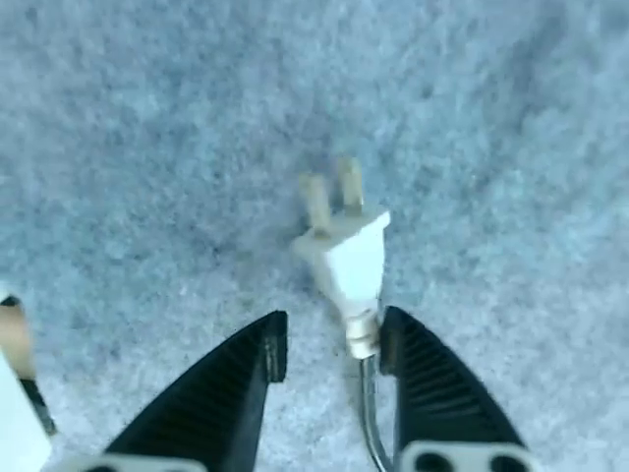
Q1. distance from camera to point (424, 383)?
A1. 4 inches.

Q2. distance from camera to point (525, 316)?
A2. 5 inches.

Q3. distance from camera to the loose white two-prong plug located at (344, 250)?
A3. 4 inches.

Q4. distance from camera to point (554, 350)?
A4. 5 inches.

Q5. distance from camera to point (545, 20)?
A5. 4 inches.

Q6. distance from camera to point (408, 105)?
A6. 4 inches.

